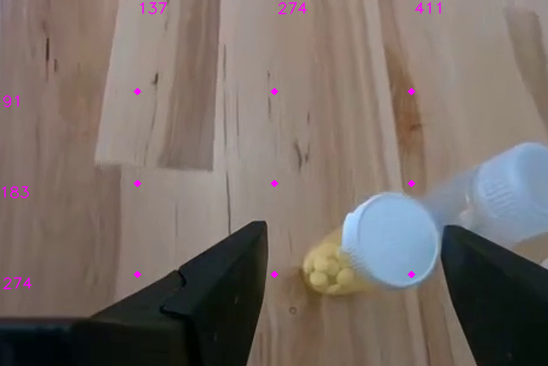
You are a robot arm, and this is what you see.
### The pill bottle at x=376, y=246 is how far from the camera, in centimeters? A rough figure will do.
Around 11 cm

